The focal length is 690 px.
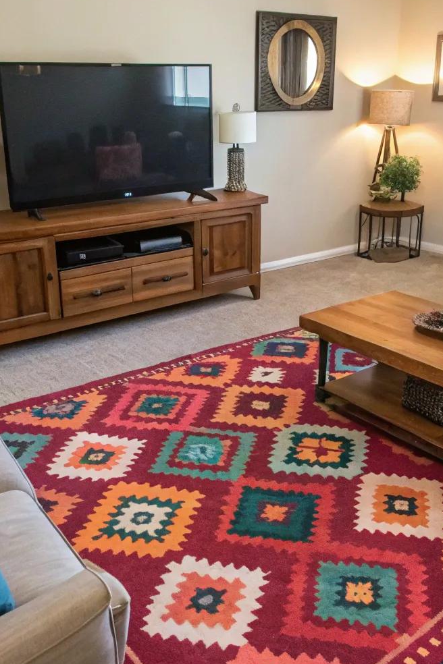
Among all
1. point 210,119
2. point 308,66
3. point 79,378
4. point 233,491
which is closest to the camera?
point 233,491

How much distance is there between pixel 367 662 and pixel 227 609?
0.43 metres

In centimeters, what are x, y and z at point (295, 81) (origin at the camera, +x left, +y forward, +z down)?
(-56, 520, -190)

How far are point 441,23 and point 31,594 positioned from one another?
5518mm

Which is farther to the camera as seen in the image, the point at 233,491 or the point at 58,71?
the point at 58,71

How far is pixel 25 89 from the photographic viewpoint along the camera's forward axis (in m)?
3.67

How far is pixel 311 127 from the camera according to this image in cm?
543

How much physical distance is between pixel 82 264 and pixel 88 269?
42mm

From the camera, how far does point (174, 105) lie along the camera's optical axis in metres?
4.26

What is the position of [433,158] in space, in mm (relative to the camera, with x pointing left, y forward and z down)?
(-1822, 5813, -1486)

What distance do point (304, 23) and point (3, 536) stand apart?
4.55m

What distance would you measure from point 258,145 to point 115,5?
56.4 inches

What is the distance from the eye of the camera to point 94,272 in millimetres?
3981

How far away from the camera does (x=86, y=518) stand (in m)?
2.45

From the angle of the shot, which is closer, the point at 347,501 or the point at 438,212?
the point at 347,501

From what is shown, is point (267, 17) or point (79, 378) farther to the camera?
point (267, 17)

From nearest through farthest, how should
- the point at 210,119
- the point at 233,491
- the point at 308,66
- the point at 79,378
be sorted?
the point at 233,491 < the point at 79,378 < the point at 210,119 < the point at 308,66

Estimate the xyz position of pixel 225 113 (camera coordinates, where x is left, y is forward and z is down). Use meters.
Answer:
(-0.03, 4.52, -1.43)

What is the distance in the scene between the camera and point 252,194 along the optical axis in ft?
15.4

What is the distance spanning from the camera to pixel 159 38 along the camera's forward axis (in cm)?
443

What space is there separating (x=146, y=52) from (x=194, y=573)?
340 centimetres

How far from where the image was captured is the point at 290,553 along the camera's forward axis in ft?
7.38

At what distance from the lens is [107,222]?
391cm
